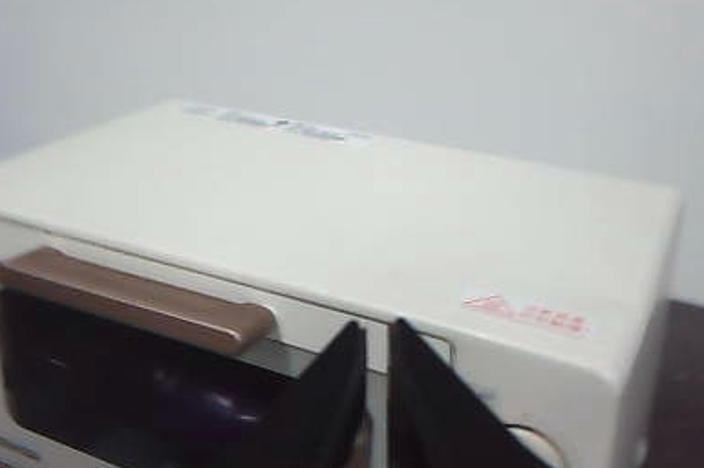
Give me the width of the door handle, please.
2.2 cm

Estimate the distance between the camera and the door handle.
35.9 cm

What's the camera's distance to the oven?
42.8 cm

